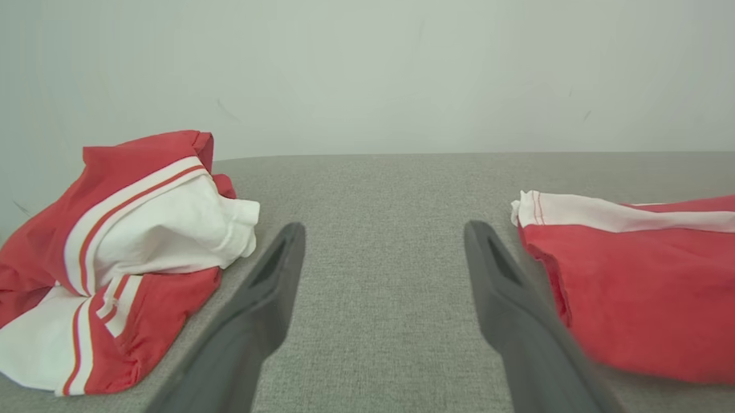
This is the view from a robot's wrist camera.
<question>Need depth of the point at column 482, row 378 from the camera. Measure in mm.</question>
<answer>210</answer>
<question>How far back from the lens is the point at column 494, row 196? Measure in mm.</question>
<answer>364</answer>
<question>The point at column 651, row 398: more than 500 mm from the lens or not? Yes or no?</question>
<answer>No</answer>
